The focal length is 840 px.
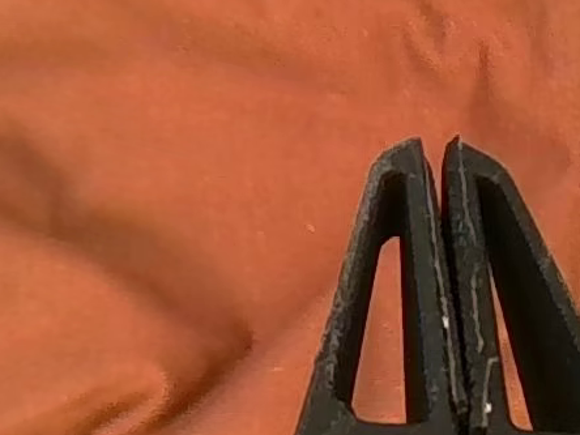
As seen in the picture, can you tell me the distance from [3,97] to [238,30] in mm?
98

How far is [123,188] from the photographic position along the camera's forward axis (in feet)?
1.006

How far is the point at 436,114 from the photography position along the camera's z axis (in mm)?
275

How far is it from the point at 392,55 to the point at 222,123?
0.213 ft

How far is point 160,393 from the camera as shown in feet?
0.927

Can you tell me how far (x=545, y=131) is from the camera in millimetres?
245

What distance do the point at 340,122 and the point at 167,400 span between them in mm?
110

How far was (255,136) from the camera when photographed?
0.970 feet

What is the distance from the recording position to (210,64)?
30.1 centimetres

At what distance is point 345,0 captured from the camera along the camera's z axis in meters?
0.284

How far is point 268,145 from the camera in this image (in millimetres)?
294

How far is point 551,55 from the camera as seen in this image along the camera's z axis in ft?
0.818

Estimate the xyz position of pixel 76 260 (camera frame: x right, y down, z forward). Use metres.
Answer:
(-0.073, 0.014, 0.293)

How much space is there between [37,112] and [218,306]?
103 millimetres

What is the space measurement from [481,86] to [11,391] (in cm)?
19.0

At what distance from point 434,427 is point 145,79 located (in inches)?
9.68

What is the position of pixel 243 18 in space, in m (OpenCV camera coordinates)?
(-0.016, -0.070, 0.293)

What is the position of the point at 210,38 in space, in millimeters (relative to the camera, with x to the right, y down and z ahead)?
(-28, -64, 298)
